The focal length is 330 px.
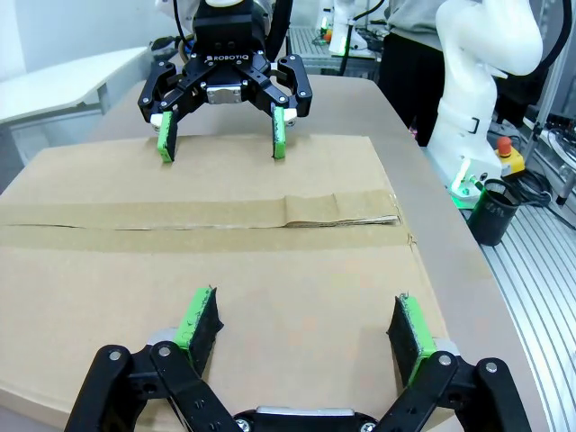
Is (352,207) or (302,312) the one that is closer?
(302,312)

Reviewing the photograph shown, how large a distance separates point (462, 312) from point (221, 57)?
1.087ft

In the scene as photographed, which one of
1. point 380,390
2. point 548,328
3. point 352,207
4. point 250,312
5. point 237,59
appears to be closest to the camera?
point 380,390

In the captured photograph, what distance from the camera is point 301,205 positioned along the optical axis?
0.21 metres

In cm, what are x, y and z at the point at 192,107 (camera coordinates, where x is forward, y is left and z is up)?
(27.2, 8.6, 10.1)

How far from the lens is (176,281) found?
0.539ft

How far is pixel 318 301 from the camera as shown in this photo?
157mm

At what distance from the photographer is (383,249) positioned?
18.8 cm

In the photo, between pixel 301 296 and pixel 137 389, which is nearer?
pixel 137 389

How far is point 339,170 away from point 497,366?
0.615 ft

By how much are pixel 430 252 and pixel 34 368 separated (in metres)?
0.36

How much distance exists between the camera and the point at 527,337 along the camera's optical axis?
384mm

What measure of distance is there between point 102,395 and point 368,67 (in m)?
1.57

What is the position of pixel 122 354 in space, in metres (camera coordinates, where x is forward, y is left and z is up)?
(0.090, 0.053, -0.043)

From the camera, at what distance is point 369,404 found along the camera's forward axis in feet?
0.38

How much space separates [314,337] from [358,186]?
0.417 ft

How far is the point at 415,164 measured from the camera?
45.8cm

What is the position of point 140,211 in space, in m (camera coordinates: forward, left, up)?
(0.205, 0.099, 0.007)

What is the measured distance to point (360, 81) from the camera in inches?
28.09

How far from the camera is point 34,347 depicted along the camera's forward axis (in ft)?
0.41

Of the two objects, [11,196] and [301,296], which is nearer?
[301,296]

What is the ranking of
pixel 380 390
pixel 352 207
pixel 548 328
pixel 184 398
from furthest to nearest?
pixel 548 328
pixel 352 207
pixel 380 390
pixel 184 398

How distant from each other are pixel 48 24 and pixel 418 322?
6.727 ft
